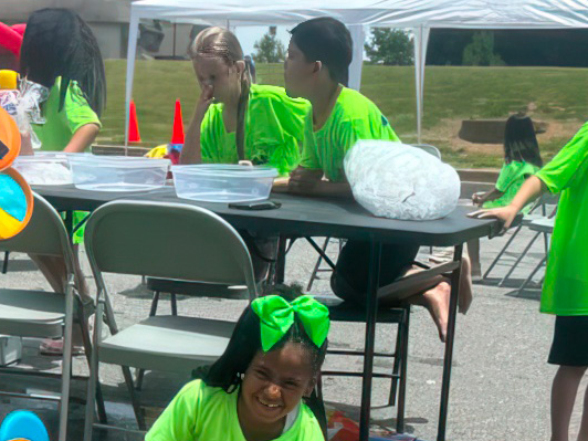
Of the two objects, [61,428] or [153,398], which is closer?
[61,428]

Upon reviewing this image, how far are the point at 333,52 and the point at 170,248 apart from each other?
1288 mm

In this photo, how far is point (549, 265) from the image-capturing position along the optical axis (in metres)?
3.67

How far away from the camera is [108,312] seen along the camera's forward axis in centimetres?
366

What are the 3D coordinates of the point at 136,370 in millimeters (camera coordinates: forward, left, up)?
(4932, 771, -736)

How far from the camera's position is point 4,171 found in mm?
3020

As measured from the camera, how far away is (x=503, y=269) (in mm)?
8368

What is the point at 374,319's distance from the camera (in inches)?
126

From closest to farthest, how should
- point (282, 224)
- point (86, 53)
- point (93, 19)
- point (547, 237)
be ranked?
point (282, 224) < point (86, 53) < point (547, 237) < point (93, 19)

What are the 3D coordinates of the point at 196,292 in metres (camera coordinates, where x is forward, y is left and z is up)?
(4.58, 0.44, -0.33)

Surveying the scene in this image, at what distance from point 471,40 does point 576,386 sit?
35.1 meters

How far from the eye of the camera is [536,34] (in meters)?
37.2

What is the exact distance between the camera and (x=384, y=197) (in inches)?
133

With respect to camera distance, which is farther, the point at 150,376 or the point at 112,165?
the point at 150,376

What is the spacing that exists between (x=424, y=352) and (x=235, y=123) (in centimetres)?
159

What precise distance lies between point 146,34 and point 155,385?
13336 mm

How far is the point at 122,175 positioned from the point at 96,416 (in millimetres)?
956

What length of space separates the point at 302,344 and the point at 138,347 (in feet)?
2.73

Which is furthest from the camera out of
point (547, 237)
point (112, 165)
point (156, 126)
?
point (156, 126)

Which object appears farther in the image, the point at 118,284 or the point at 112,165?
the point at 118,284

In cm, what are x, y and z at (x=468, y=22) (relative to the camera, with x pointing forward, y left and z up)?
(1283, -217, 247)

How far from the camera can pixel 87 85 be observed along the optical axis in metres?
5.75

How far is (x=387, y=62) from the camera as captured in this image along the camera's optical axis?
38.0 meters
